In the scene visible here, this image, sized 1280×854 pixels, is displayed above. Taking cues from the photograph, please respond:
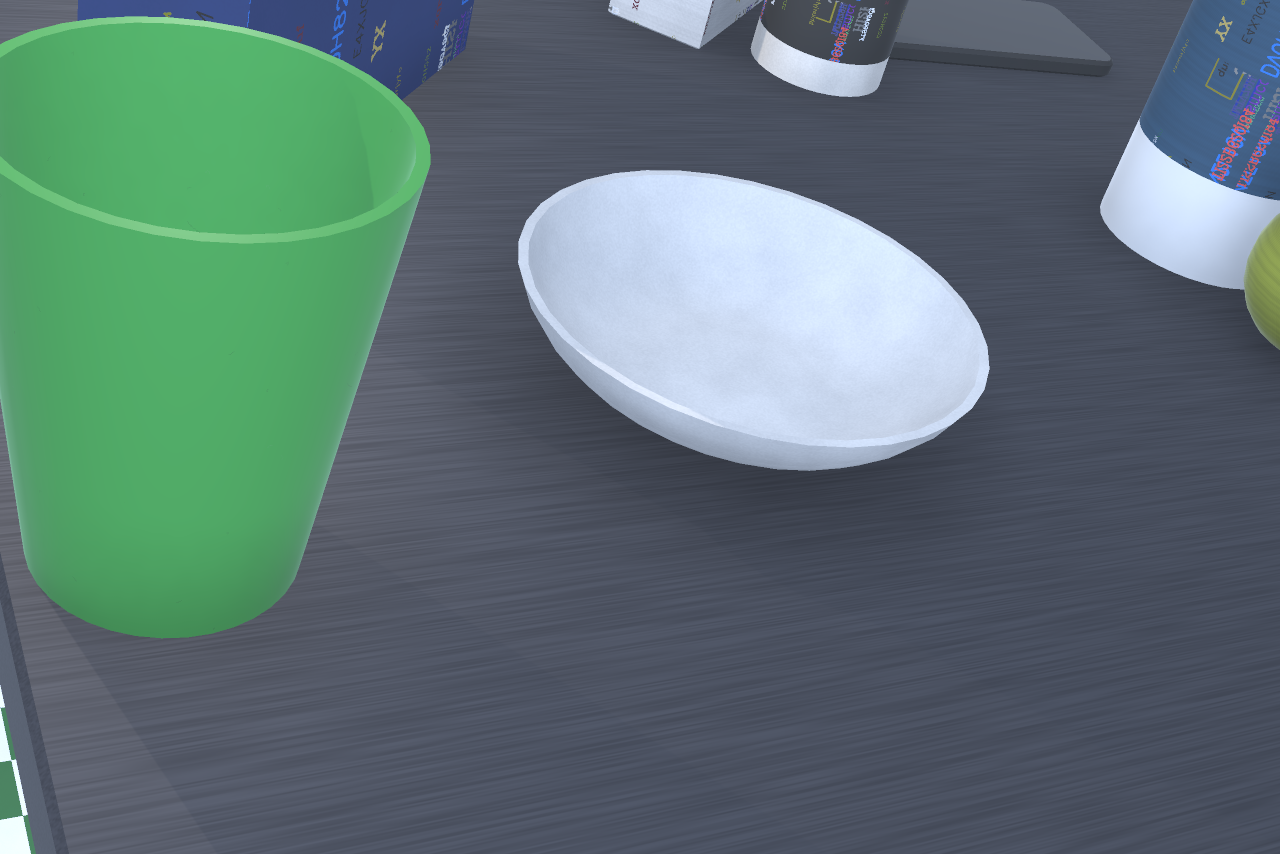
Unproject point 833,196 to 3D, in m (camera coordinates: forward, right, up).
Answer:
(0.627, 0.074, 0.088)

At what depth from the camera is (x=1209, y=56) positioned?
23.94 inches

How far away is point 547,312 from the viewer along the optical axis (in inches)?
17.82

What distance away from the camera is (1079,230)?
0.654 m

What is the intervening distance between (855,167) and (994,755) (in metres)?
0.308

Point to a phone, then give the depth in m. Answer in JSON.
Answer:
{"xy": [997, 37], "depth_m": 0.783}

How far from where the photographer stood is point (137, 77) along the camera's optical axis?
0.362 metres

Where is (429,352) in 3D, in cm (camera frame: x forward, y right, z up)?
(48.3, -6.2, 2.2)

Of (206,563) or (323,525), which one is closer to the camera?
(206,563)

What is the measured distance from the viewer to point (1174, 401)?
0.563m

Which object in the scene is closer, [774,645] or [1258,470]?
[774,645]

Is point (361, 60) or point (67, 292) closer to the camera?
point (67, 292)

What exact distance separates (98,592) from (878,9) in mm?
441

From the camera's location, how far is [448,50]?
2.077ft

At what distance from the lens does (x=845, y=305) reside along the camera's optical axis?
21.07 inches

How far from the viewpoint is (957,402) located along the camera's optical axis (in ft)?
1.557

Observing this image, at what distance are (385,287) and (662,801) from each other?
129 mm

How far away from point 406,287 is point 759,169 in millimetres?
179
